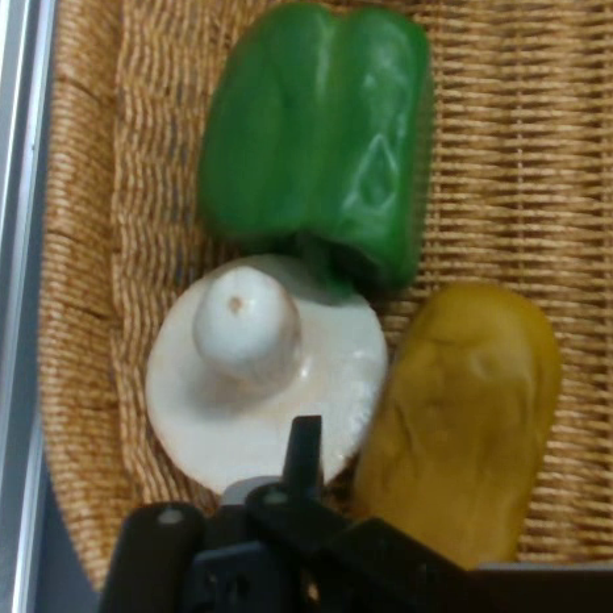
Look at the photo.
> If the green pepper at (315, 162) is nudged a bit to the right in the camera view, does the horizontal gap between it and the yellow potato at (451, 454) shrink?
(1) no
(2) yes
(2)
> After the green pepper at (315, 162) and the yellow potato at (451, 454) trade places, the yellow potato at (451, 454) ends up on which side of where it started in the image, left or right?
(1) left
(2) right
(1)
